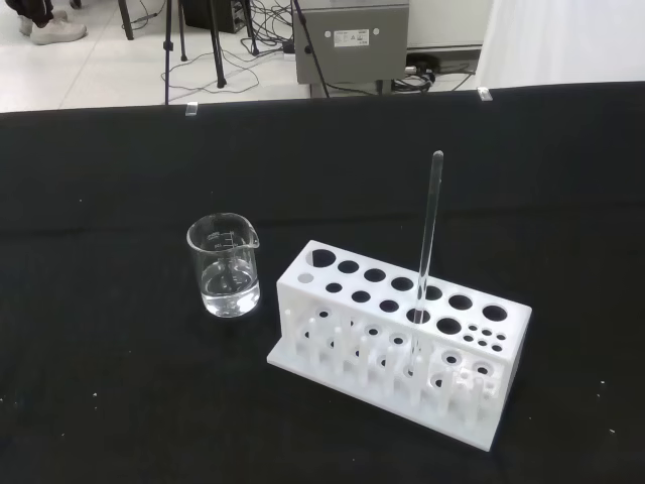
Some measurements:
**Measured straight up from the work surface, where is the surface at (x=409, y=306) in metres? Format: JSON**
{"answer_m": 0.090}

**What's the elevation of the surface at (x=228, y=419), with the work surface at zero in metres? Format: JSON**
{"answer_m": 0.000}

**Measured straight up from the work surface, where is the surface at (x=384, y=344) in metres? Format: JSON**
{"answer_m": 0.057}

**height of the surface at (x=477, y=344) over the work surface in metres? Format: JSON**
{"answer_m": 0.090}

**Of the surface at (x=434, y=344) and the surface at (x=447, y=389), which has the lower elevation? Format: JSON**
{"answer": "surface at (x=447, y=389)"}

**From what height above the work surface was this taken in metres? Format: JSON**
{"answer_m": 0.499}

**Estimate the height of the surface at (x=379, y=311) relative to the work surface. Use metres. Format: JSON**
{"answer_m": 0.090}

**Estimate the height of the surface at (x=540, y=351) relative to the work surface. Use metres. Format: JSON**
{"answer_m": 0.000}

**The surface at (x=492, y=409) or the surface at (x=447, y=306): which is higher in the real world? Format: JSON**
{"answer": "surface at (x=447, y=306)"}

